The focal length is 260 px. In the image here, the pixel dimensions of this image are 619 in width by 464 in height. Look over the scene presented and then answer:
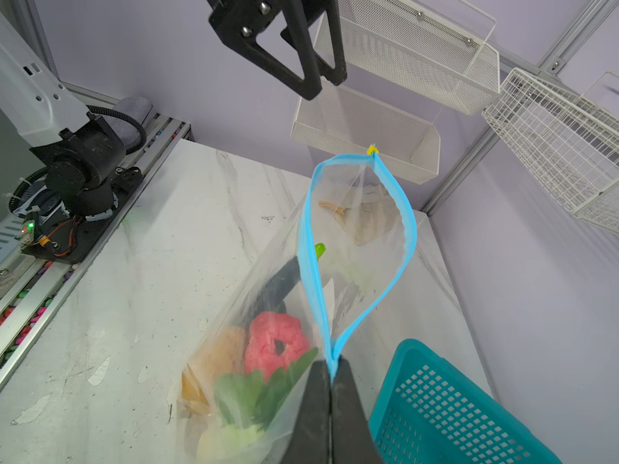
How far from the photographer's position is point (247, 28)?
0.19 metres

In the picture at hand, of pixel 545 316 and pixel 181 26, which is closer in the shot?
pixel 545 316

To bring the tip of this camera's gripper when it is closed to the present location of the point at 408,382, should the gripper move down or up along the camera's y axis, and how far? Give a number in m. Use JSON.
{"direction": "down", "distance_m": 0.167}

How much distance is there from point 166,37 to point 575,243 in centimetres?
86.7

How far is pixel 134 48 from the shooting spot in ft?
1.88

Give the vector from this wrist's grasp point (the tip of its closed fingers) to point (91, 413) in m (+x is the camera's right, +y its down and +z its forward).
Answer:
(-0.248, 0.142, 0.220)

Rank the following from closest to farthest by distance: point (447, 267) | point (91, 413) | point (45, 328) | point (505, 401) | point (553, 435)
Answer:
point (91, 413) < point (45, 328) < point (553, 435) < point (505, 401) < point (447, 267)

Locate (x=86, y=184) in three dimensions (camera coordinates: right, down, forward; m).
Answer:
(-0.305, -0.062, 0.379)

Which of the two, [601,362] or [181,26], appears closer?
[601,362]

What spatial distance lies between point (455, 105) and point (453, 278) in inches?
16.00

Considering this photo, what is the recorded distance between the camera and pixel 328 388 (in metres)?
0.08

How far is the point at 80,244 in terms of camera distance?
417 mm

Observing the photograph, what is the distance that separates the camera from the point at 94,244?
1.422 feet

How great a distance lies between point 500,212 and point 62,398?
31.17 inches

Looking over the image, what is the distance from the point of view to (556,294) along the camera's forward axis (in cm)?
43.2

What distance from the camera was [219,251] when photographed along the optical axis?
0.49m

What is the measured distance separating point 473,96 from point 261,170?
1.559 feet

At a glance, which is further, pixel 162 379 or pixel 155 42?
pixel 155 42

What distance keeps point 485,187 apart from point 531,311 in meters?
0.30

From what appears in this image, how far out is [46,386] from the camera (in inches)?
12.54

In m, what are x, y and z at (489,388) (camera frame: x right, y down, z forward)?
(0.343, 0.278, 0.480)

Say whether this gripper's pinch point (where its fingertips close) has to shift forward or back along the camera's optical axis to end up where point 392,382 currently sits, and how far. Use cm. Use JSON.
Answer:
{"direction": "forward", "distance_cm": 22.9}

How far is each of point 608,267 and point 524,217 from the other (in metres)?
0.17

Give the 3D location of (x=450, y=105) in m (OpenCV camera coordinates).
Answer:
(0.267, -0.223, 0.466)

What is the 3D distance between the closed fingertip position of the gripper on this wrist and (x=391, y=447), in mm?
386

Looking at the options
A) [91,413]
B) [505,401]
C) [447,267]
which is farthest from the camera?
[447,267]

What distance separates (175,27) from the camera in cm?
54.0
